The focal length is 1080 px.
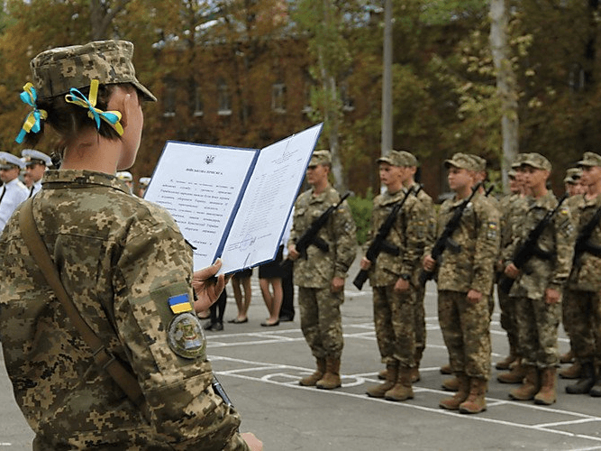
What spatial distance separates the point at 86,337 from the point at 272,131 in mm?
45522

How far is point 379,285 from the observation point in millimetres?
9726

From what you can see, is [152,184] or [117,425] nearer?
[117,425]

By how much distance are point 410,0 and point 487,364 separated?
31989 mm

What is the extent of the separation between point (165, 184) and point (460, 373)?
19.9 feet

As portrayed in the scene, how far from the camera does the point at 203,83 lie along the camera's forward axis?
47658 mm

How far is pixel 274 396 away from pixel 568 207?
311 centimetres

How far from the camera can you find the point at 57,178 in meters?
2.66

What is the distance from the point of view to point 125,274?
7.98ft

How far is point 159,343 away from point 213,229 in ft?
3.28

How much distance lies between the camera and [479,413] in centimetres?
892

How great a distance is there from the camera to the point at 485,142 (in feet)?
123

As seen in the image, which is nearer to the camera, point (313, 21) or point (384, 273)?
point (384, 273)

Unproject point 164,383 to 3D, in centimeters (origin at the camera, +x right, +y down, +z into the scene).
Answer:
(-30, 35, 238)

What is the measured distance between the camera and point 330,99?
118ft

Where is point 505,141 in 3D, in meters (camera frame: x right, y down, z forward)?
(5.14, -2.11, 27.08)

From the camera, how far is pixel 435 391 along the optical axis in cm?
990

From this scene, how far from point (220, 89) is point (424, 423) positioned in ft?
136

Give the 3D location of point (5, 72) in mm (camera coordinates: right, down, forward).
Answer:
(-9809, -5084, 36067)

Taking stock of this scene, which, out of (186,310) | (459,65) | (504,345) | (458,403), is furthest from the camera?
(459,65)

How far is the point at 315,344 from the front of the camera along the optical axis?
10133 mm

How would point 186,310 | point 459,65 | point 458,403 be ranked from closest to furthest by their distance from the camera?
point 186,310, point 458,403, point 459,65

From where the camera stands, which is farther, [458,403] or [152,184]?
[458,403]
